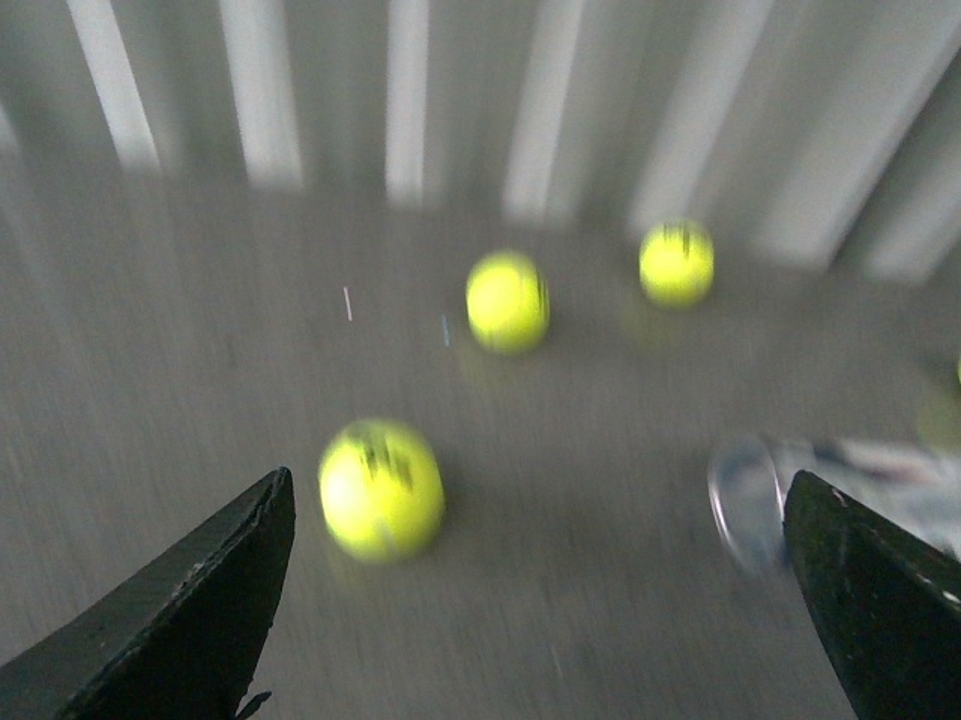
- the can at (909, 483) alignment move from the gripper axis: 25.8 centimetres to the right, then 17.6 centimetres down.
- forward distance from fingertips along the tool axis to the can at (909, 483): 20.5 centimetres.
